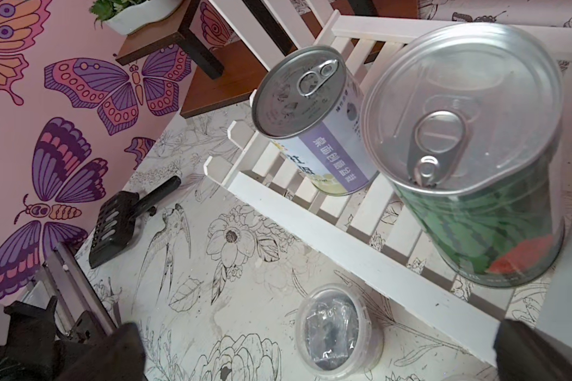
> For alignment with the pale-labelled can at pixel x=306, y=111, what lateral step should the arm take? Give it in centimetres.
left: 1.2
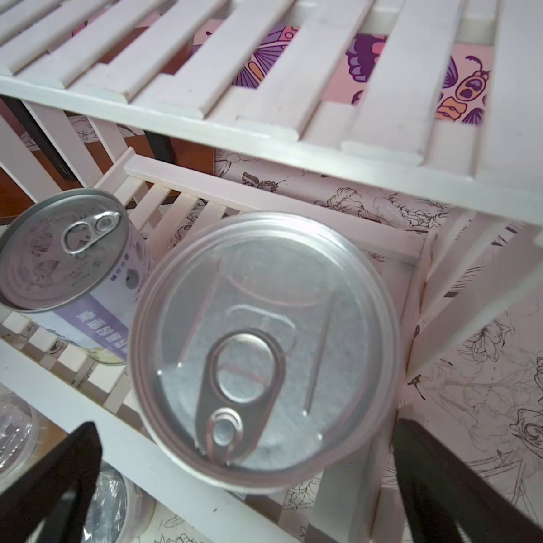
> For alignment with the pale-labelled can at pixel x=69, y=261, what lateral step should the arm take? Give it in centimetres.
left: 9.4
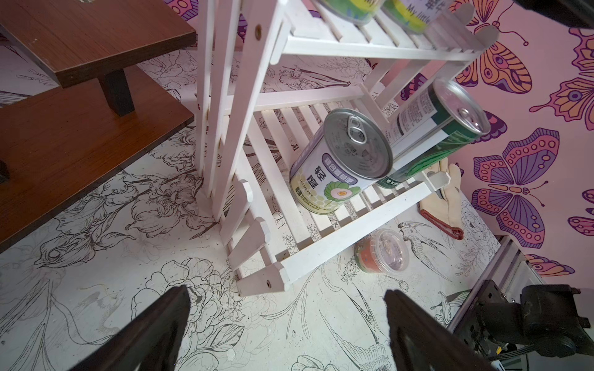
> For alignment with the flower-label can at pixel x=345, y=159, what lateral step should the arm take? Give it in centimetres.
right: 4.8
